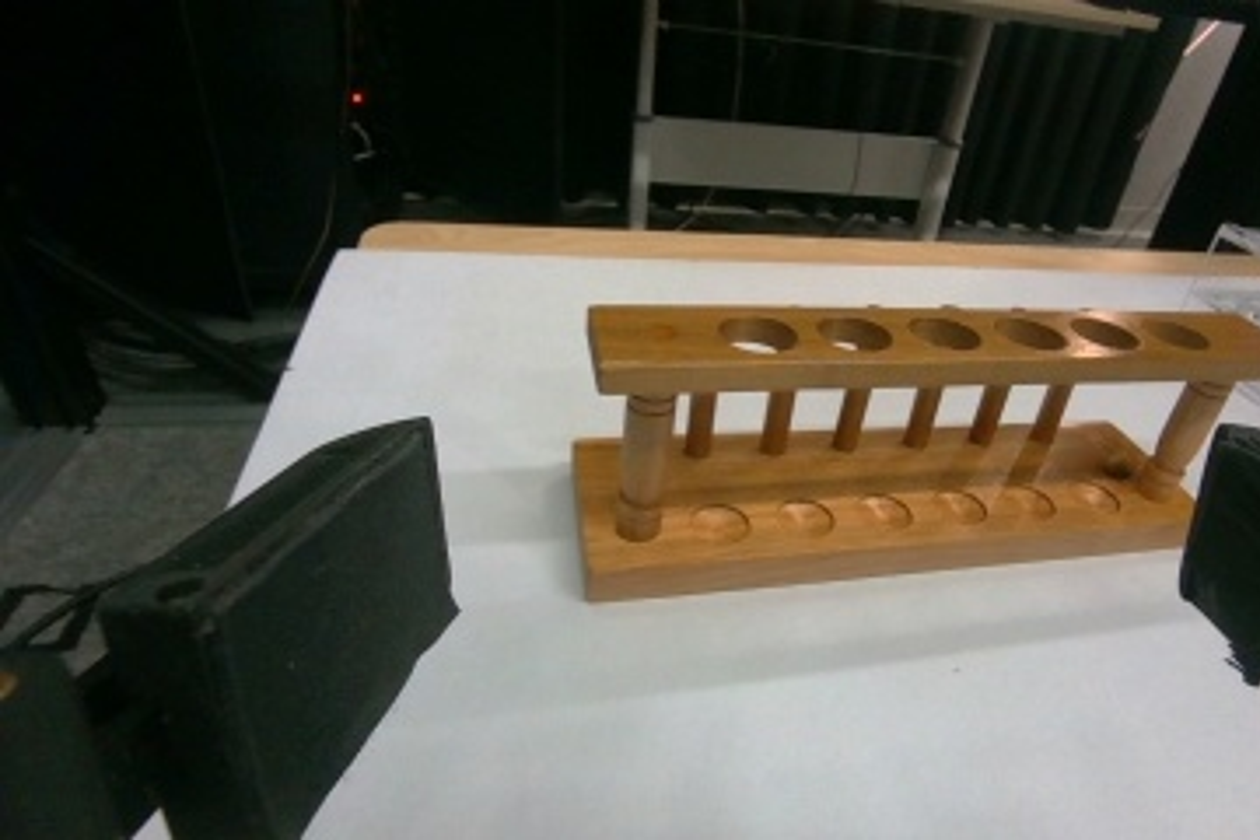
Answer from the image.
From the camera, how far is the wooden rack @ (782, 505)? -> 26.4 centimeters
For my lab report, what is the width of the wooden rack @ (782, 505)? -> 9.1 centimeters
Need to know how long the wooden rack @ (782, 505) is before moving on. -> 23.0 centimeters
